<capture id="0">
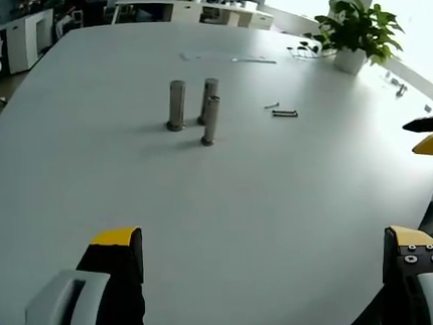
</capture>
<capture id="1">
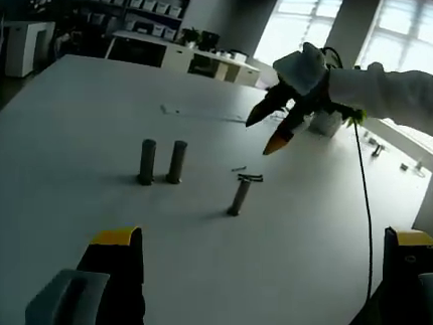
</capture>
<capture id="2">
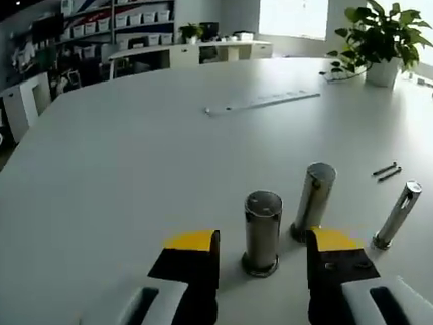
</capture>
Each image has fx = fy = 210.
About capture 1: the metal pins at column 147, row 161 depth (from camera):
28.4 cm
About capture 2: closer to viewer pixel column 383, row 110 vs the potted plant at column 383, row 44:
Pixel column 383, row 110
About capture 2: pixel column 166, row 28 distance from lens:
431.1 cm
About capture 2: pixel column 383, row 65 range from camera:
53.1 cm
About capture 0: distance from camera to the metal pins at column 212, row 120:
24.9 cm
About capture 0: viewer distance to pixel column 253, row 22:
273.3 cm
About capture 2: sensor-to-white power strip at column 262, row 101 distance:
42.4 cm
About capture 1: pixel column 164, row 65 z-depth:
269.7 cm
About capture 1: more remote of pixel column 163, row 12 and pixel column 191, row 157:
Pixel column 163, row 12
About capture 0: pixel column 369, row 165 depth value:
28.5 cm
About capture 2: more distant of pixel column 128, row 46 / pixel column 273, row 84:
Pixel column 128, row 46
